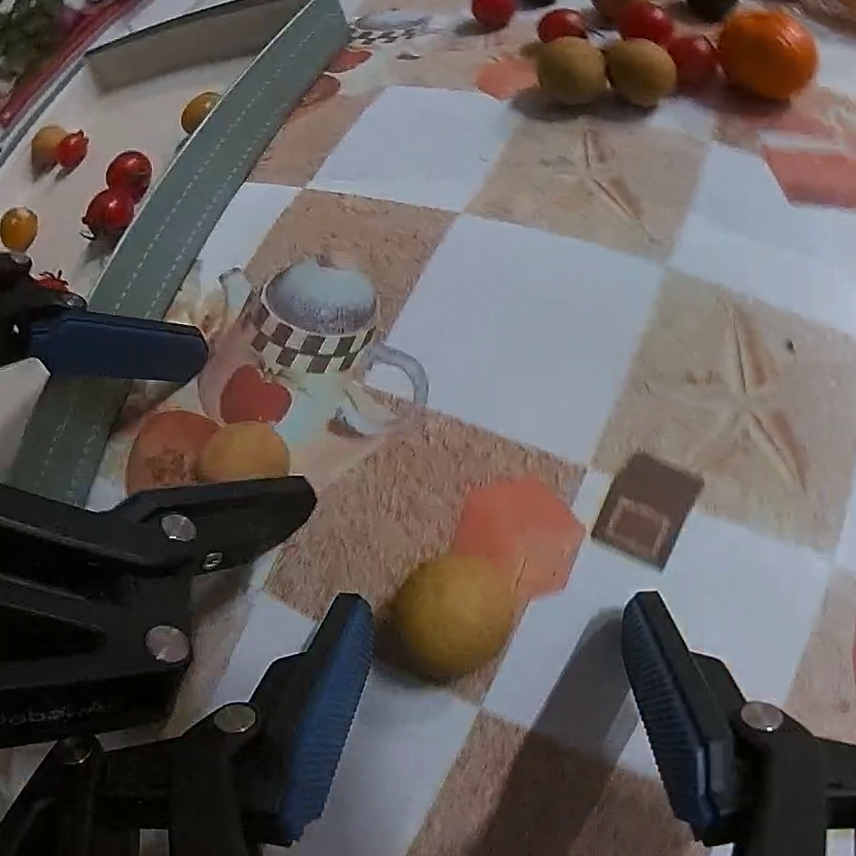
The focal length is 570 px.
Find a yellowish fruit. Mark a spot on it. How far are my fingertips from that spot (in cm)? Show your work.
Where the fingertips would meet: pixel (499, 621), depth: about 12.9 cm
Yellowish fruit: pixel (454, 606), depth: about 11.2 cm
Forward = object depth - fingertip depth = 11.2 - 12.9 = -1.7 cm
Right of the fingertips: about -0.9 cm
Down from the fingertips: about -0.8 cm
Distance = sqrt(forward^2 + right^2 + down^2) = sqrt((-1.7)^2 + (-0.9)^2 + (-0.8)^2) = 2.1 cm
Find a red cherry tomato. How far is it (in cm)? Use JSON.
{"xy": [640, 18], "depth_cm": 17.0}
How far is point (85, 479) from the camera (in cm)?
15.8
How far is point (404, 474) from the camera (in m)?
0.15
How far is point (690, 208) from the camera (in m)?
0.16
